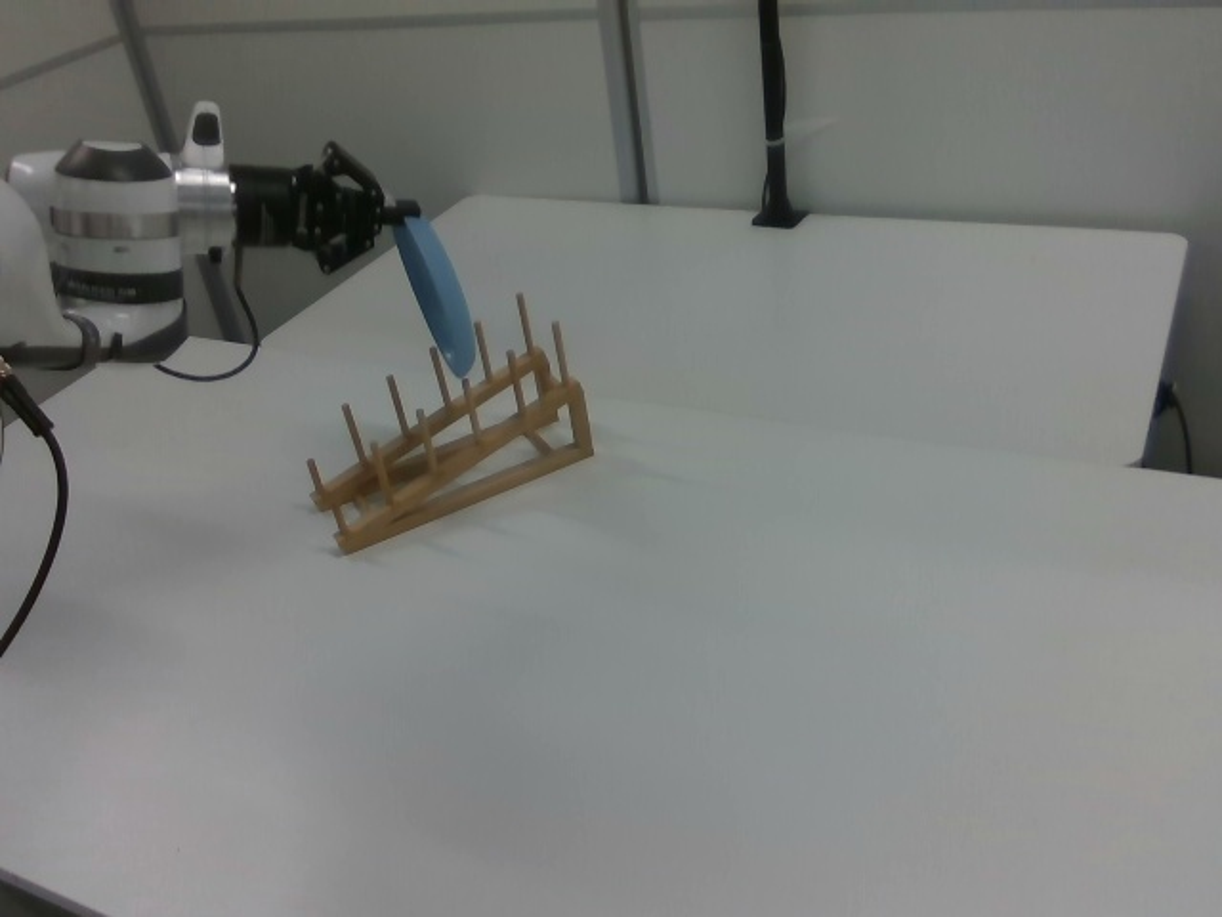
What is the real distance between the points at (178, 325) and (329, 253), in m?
0.201
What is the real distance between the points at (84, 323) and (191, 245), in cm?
19.4
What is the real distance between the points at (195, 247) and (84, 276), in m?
0.139
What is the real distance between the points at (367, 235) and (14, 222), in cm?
44.4
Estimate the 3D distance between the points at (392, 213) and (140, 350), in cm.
29.7
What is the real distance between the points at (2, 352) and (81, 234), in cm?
17.0
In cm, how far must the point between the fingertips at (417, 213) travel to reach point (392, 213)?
3.1
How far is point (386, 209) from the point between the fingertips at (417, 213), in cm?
3.7
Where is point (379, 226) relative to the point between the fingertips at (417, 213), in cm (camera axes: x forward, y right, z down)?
-2.0, -3.4, 1.7
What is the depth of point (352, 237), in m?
1.161
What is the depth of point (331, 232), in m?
1.120
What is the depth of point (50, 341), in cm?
81.7
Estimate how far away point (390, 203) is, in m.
1.136
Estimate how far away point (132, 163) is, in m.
0.928
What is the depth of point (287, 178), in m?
1.076
